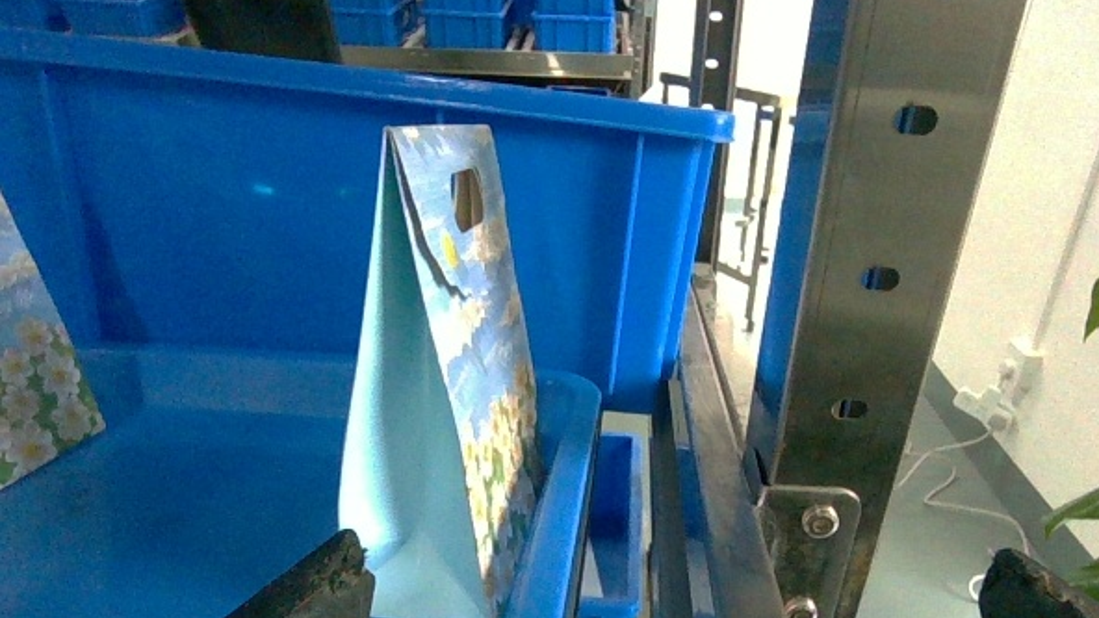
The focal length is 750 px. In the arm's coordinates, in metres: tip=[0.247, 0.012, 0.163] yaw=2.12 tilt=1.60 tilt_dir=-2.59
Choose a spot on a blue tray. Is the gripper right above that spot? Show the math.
Blue tray: pixel (145, 531)
Spot straight below the gripper: below the picture
Offset right in the picture: about -0.193 m
Offset up in the picture: about 0.151 m
Picture right, in the arm's axes = (cos(yaw), sin(yaw)) = (cos(2.12), sin(2.12)) = (-0.522, 0.853)
Picture up, in the arm's axes = (-sin(yaw), cos(yaw)) = (-0.853, -0.522)
Move = offset right * picture right + offset up * picture up = -0.193 * (-0.522, 0.853) + 0.151 * (-0.853, -0.522) = (-0.028, -0.243) m
Goal = tip + move = (0.247, 0.012) + (-0.028, -0.243) = (0.219, -0.231) m
Distance to move = sqrt((-0.028)^2 + (-0.243)^2) = 0.245 m
Lined up (within 0.02 m)? 0.245 >= 0.02, so no
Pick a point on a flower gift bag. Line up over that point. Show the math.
Flower gift bag: pixel (439, 492)
Spot straight below the gripper: below the picture
Offset right in the picture: about -0.063 m
Offset up in the picture: about 0.114 m
Picture right, in the arm's axes = (cos(yaw), sin(yaw)) = (cos(2.12), sin(2.12)) = (-0.522, 0.853)
Picture up, in the arm's axes = (-sin(yaw), cos(yaw)) = (-0.853, -0.522)
Move = offset right * picture right + offset up * picture up = -0.063 * (-0.522, 0.853) + 0.114 * (-0.853, -0.522) = (-0.064, -0.113) m
Goal = tip + move = (0.247, 0.012) + (-0.064, -0.113) = (0.183, -0.101) m
Distance to move = sqrt((-0.064)^2 + (-0.113)^2) = 0.130 m
Lined up already (within 0.02 m)? 0.130 >= 0.02, so no
